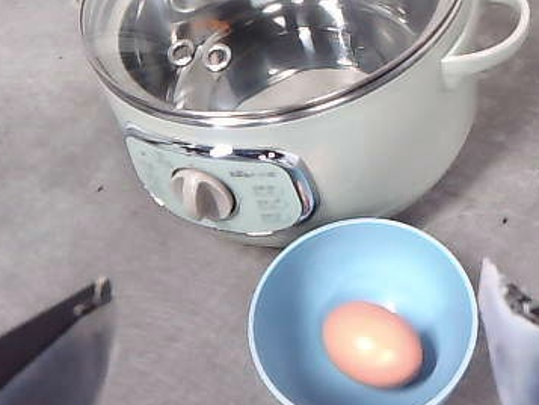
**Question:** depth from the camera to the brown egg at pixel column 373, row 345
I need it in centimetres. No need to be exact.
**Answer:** 36 centimetres

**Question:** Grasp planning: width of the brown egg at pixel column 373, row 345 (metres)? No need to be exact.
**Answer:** 0.06 metres

